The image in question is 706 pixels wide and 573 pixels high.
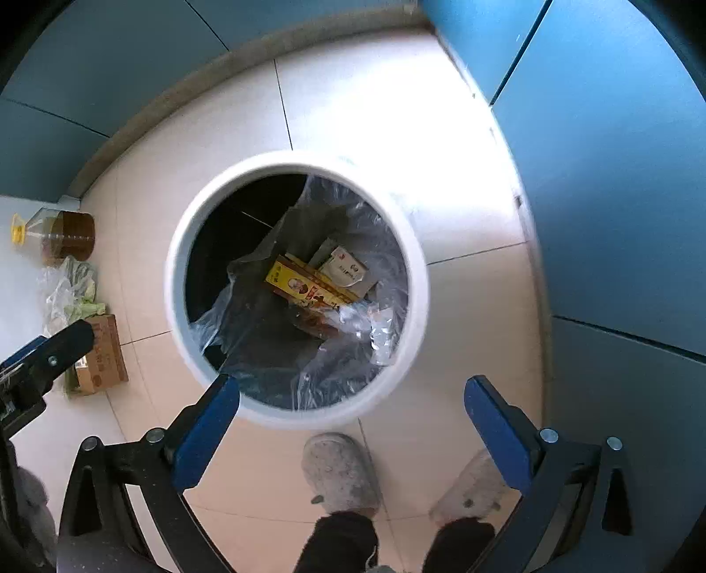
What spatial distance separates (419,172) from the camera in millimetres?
372

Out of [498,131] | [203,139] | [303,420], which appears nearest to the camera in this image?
[303,420]

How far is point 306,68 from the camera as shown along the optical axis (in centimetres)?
37.1

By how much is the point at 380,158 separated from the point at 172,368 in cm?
57.0

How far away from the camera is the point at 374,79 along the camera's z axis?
1.177 feet

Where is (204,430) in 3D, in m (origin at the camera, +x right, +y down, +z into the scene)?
(-0.051, 0.045, 0.075)

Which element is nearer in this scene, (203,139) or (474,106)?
(474,106)

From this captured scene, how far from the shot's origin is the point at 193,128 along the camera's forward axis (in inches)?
16.70

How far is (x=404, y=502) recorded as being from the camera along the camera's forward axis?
44.4 centimetres

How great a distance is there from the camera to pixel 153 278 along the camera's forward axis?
46.5cm

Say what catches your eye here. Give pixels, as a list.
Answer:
- white carton (347, 271)
- yellow box (305, 287)
- round white trash bin (177, 247)
- cardboard box (104, 357)

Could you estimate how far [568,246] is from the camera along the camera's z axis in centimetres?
25.2

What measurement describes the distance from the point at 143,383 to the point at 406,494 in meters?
0.652

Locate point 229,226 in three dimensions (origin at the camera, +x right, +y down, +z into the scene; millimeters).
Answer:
(-128, -75, 254)

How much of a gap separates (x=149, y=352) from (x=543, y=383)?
31.72 inches

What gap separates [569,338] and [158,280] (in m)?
0.740

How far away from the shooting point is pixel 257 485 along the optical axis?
1.553ft

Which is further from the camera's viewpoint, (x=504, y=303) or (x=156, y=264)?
(x=156, y=264)
